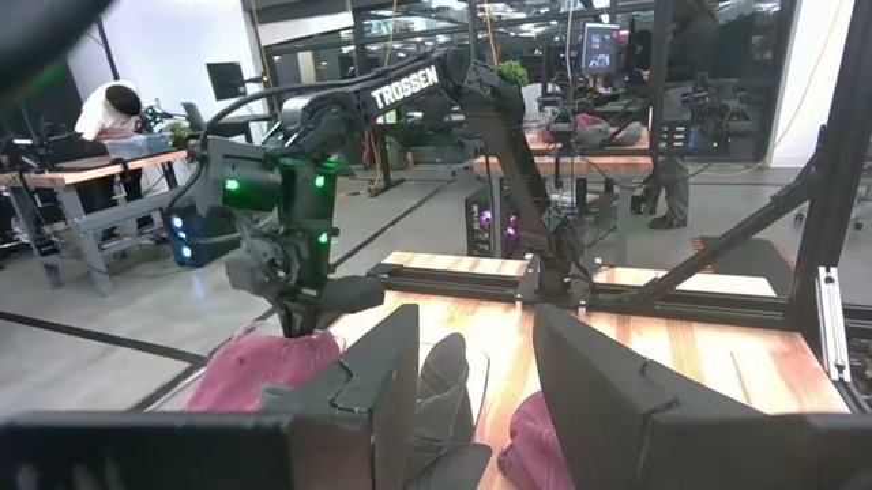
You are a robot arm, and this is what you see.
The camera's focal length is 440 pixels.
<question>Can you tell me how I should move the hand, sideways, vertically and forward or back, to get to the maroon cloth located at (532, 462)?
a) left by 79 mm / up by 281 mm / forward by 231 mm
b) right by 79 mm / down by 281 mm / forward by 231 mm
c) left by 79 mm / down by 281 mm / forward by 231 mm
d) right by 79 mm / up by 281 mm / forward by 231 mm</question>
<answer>b</answer>
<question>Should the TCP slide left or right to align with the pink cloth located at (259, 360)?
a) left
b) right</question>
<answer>a</answer>
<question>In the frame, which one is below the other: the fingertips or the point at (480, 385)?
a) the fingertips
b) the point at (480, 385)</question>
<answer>b</answer>
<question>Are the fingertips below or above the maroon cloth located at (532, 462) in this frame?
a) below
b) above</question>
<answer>b</answer>
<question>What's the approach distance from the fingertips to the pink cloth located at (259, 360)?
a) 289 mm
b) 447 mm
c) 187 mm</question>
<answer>a</answer>
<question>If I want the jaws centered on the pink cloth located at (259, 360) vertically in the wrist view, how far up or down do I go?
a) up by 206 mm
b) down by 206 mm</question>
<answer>b</answer>
